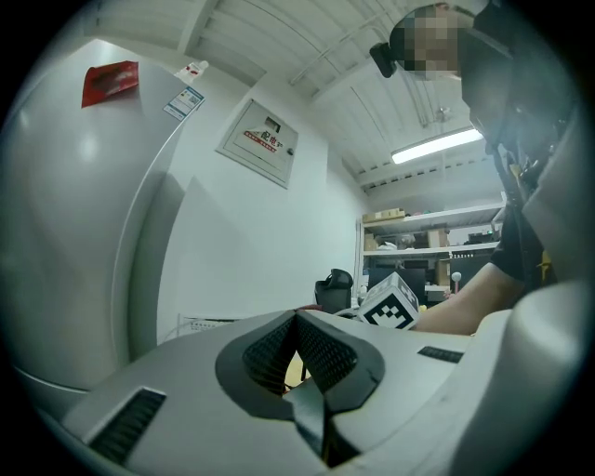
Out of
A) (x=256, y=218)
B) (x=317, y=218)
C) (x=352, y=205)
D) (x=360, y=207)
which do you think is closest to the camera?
(x=256, y=218)

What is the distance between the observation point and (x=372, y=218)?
71.43 inches

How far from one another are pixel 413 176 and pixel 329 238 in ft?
7.104

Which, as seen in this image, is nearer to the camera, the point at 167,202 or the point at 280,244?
the point at 167,202

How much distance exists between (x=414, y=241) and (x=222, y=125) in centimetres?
255.1

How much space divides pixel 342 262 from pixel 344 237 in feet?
1.047

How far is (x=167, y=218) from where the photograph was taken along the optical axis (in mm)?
444

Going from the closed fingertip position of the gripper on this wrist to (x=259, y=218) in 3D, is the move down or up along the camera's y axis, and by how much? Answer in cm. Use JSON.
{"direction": "up", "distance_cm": 15.9}

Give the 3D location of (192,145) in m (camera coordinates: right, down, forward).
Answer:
(-0.493, -0.441, 0.506)

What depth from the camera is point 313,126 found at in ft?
3.870

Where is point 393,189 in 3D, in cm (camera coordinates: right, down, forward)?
(182.9, -91.7, 225.6)

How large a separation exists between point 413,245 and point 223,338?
2450mm

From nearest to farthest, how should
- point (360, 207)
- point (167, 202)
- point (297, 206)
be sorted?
point (167, 202), point (297, 206), point (360, 207)

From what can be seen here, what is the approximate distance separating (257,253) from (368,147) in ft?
7.051

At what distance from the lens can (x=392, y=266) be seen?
2016mm

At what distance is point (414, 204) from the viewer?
210.1 cm

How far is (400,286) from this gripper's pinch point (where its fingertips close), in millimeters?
148

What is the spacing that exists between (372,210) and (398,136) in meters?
1.456

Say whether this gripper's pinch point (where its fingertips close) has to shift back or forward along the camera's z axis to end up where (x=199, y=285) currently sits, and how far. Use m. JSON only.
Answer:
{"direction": "forward", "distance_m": 0.394}

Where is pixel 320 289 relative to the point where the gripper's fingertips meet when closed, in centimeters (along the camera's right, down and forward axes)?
(16.8, 33.1, 88.4)

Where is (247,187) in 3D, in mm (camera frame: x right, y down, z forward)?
(-256, -267, 694)

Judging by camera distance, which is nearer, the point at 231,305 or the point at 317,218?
the point at 231,305

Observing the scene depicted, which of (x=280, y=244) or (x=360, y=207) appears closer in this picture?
(x=280, y=244)

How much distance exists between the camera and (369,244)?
184.3cm

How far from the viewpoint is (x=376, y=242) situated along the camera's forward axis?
1818mm

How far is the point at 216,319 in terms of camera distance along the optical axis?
0.524 m

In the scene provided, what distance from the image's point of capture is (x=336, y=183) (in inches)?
68.24
